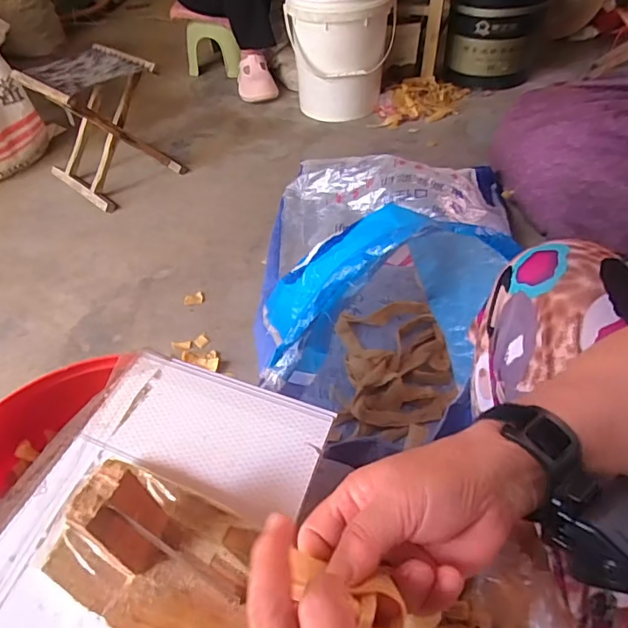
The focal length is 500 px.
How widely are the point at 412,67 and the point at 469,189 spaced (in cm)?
81.7

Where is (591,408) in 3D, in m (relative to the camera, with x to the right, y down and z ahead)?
(0.163, 0.054, 0.318)

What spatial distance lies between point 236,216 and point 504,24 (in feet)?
3.221

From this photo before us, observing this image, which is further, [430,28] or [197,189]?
[430,28]

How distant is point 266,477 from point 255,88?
142.2cm

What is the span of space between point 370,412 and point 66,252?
0.792 metres

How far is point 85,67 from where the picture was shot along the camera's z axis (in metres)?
1.164

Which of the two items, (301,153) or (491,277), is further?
(301,153)

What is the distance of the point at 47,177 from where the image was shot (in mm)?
1325

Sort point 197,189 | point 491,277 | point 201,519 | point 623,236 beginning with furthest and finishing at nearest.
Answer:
point 197,189 → point 623,236 → point 491,277 → point 201,519

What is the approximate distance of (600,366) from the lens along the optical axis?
339 mm

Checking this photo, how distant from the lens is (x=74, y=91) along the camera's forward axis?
1.052 metres

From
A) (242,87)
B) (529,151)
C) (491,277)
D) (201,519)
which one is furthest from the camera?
(242,87)

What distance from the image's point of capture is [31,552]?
1.122 feet

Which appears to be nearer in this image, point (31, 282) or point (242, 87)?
point (31, 282)

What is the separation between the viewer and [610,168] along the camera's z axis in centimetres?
100.6

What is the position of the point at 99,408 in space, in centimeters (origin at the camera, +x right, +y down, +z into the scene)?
(-18.5, 8.0, 41.7)

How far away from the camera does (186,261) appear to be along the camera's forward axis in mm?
1058

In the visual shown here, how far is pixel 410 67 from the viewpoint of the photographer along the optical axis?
1614mm

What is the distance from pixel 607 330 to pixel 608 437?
11.7 cm

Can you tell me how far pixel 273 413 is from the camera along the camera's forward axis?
41.2 cm

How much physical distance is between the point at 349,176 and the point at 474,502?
2.966ft

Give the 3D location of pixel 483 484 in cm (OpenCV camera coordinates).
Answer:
(8.8, 8.9, 28.3)
